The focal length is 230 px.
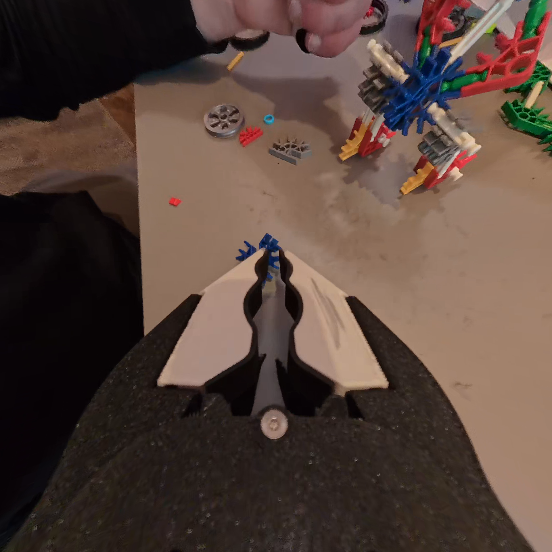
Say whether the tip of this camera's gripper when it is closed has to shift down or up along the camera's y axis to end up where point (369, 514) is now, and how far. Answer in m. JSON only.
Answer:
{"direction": "down", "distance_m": 0.056}

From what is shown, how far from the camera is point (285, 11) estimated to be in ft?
0.58

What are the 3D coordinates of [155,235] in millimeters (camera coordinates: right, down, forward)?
(-101, -34, 193)

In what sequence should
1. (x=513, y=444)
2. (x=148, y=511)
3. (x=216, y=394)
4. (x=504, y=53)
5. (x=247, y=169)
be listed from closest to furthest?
1. (x=148, y=511)
2. (x=216, y=394)
3. (x=504, y=53)
4. (x=513, y=444)
5. (x=247, y=169)

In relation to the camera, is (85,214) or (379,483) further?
(85,214)

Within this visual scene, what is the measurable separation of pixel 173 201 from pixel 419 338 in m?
0.22

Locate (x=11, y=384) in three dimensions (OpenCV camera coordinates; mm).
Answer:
(-195, 80, 170)

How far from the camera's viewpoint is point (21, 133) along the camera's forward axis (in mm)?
1366

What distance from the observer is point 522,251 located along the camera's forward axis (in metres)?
0.16

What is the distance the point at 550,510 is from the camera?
0.399 ft

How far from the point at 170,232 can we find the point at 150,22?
19.3cm

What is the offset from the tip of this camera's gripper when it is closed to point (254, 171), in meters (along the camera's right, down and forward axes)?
(-0.019, -0.078, 0.052)

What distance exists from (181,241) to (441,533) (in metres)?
0.20

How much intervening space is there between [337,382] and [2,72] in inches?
15.02

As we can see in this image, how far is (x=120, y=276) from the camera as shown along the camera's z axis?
278 mm

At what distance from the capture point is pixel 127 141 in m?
1.28

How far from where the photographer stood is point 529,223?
0.17m

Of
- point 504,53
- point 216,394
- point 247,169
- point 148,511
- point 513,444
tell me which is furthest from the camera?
point 247,169

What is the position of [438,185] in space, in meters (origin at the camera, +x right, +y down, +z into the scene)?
(0.129, -0.073, 0.185)

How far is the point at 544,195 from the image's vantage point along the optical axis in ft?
0.57

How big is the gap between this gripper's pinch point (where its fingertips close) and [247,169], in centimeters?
10.0

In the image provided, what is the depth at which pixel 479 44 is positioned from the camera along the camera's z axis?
0.737ft

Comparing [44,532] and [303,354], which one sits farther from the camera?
[303,354]

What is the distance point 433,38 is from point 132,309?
34.0 cm

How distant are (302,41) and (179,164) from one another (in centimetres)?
14.1

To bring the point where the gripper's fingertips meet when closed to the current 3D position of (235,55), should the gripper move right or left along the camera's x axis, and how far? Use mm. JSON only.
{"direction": "left", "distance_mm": 44}

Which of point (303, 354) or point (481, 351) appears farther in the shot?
point (481, 351)
